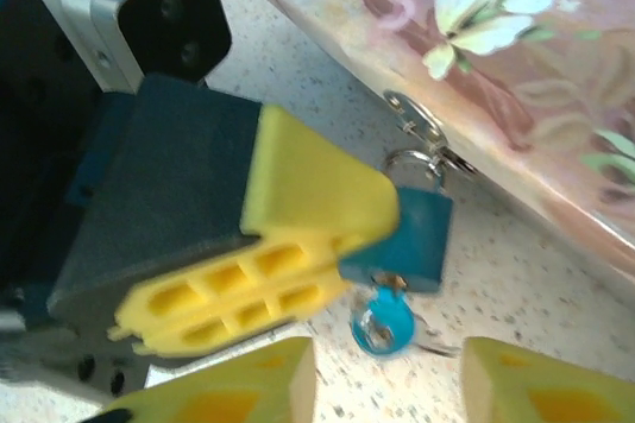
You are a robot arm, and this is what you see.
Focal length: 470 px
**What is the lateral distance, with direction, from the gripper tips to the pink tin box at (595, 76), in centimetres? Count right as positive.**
3.8

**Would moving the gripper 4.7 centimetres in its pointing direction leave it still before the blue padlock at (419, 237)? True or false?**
false

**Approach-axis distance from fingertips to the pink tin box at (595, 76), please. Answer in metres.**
0.017

